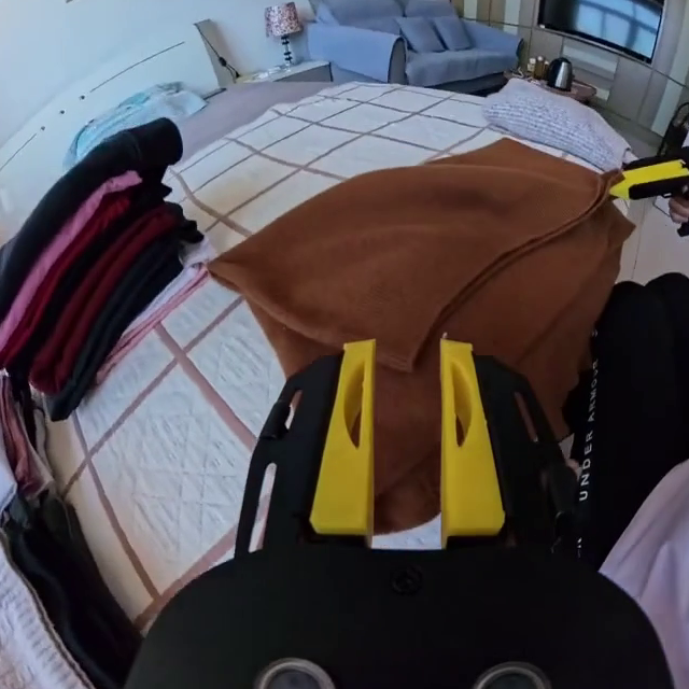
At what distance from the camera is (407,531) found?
211 mm

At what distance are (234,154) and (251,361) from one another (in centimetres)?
62.0

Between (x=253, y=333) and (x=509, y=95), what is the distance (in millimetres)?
689

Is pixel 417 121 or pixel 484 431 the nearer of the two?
pixel 484 431

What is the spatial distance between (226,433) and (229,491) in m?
0.054

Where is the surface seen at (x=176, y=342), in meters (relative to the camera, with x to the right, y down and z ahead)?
(-0.209, -0.003, 0.347)

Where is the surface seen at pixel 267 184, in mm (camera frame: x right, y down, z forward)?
(-150, -293, 511)

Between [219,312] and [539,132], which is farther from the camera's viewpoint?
[539,132]

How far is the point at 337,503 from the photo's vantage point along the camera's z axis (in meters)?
0.067

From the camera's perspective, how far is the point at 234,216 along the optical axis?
46.9 centimetres

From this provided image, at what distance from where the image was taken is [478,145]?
19.18 inches

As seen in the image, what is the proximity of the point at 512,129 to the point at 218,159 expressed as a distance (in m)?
0.694

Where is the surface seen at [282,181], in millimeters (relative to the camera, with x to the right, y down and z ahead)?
(-121, -296, 508)

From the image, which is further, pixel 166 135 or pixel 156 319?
pixel 156 319

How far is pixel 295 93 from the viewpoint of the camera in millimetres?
920

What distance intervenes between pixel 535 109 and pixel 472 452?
695 mm

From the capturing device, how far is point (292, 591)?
0.148 ft

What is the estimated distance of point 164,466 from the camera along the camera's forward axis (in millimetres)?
264

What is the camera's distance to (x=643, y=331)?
290mm

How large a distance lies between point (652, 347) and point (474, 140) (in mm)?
515

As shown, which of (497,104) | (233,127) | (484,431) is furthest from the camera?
(233,127)

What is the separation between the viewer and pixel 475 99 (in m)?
0.645

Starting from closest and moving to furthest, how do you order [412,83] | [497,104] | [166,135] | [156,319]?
1. [166,135]
2. [156,319]
3. [497,104]
4. [412,83]
